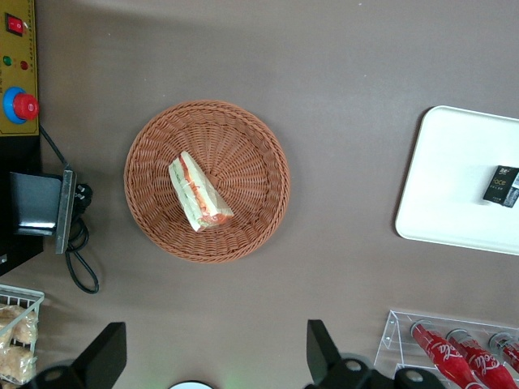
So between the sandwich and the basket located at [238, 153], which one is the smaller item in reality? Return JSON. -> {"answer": "sandwich"}
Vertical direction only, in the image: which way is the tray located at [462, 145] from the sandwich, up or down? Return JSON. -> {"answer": "up"}
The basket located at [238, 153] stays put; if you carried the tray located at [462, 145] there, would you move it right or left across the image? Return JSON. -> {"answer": "left"}
